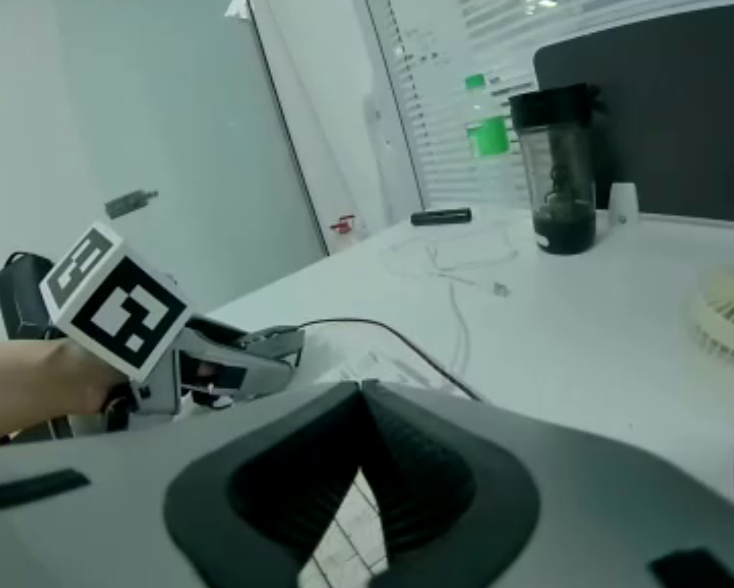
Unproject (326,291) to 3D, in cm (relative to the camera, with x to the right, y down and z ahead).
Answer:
(-5.9, -0.2, 44.8)

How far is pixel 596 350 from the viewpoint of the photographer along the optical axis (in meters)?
0.211

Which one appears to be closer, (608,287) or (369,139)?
(608,287)

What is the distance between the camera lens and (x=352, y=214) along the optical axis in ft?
6.212

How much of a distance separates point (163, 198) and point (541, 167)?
137.5cm

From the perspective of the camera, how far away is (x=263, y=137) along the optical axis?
4.257ft

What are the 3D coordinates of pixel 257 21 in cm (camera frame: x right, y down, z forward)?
(-55.0, -131.9, 109.1)

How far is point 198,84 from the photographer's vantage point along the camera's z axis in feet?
3.466

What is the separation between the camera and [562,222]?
31.8 centimetres

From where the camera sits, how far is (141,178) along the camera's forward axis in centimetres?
104.8

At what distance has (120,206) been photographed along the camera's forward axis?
1033 mm

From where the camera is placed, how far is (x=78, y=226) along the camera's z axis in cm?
97.0

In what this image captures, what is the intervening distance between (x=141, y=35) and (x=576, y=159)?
1.651 meters

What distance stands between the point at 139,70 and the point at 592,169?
1595 millimetres

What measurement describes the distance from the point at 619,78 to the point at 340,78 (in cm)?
180.2

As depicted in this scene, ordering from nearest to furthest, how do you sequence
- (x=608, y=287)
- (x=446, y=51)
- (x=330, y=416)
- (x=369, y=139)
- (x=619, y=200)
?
(x=330, y=416) → (x=608, y=287) → (x=619, y=200) → (x=446, y=51) → (x=369, y=139)

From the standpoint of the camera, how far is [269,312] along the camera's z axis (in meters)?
0.441

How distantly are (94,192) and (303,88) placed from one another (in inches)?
49.27

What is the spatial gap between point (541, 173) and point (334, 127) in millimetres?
1689

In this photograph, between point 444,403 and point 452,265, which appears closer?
point 444,403

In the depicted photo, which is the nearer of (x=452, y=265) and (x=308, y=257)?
(x=452, y=265)

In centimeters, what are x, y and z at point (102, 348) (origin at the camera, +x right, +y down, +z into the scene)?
(-15.0, 3.8, 14.6)

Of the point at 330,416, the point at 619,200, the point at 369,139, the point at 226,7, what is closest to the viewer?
the point at 330,416
